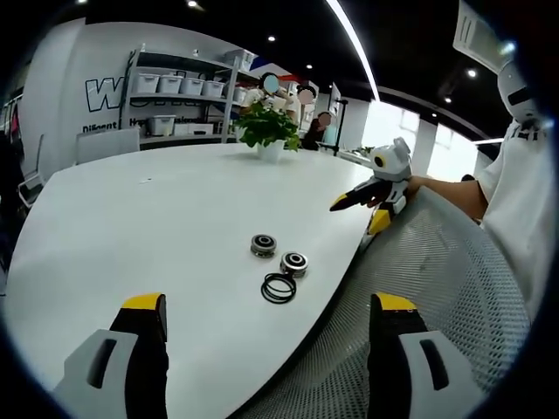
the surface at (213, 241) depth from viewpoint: 30.0 cm.
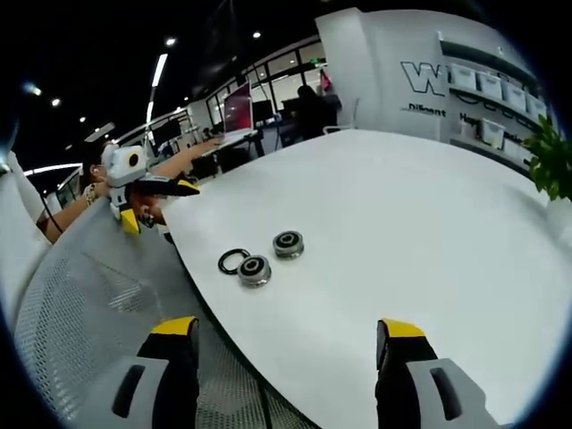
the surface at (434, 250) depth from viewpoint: 20.4 cm.
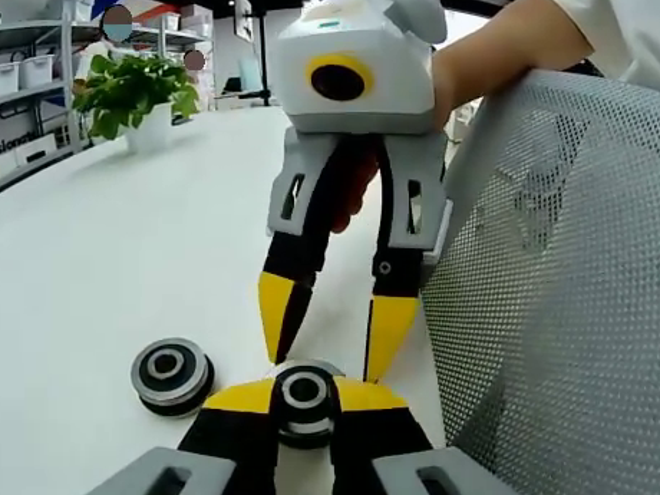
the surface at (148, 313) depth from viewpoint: 18.2 cm.
